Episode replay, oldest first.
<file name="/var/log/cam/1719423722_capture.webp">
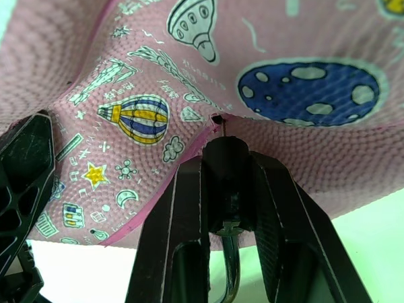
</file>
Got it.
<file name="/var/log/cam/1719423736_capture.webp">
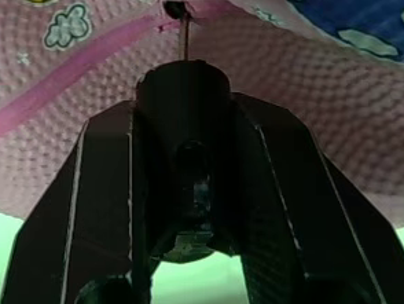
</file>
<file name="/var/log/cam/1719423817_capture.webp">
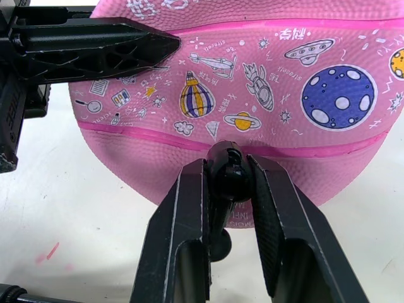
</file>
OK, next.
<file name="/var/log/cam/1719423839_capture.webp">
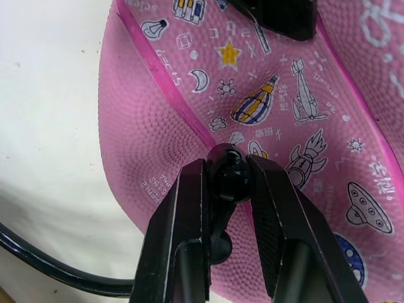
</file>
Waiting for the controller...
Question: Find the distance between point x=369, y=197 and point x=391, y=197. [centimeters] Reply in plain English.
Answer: 0.6 cm

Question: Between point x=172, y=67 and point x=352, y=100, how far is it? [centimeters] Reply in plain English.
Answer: About 6.5 cm, straight-line.

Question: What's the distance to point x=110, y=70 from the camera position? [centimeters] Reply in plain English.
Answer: Maybe 8.8 cm.

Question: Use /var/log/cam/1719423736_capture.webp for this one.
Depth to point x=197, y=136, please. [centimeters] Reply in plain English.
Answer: It's about 8.5 cm away.

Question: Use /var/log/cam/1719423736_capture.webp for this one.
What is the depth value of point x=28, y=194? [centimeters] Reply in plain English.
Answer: 12.0 cm.

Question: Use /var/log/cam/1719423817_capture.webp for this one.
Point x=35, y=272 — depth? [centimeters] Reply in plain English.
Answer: Approximately 20.5 cm.

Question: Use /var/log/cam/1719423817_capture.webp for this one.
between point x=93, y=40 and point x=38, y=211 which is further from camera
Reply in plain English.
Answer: Probably point x=38, y=211.

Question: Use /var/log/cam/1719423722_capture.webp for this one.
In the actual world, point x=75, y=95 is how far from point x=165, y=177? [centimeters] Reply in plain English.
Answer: approx 5.0 cm

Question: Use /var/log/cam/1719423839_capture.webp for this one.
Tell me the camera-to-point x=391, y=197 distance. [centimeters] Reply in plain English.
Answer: Looks like 8.1 cm.

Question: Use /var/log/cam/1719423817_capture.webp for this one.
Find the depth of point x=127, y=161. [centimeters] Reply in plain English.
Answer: I'd say 13.3 cm.

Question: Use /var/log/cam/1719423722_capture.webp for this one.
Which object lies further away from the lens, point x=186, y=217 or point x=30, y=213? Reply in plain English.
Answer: Point x=30, y=213 is the more distant one.

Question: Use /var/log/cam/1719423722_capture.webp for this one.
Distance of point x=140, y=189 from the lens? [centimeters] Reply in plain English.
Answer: It's 11.3 cm away.

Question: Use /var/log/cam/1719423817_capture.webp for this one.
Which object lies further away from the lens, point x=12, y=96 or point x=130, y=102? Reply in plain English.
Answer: Point x=130, y=102, it's more distant.

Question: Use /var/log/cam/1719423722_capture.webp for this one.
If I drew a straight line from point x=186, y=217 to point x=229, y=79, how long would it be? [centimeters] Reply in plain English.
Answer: Roughly 3.5 cm in a straight line.

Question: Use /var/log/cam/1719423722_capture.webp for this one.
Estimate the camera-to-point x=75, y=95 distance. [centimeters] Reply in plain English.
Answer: About 10.6 cm.

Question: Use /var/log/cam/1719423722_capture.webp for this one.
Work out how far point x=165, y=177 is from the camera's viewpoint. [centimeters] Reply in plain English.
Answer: It's about 11.2 cm away.

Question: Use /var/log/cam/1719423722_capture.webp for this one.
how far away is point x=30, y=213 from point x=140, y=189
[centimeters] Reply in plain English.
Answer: Around 4.5 cm.

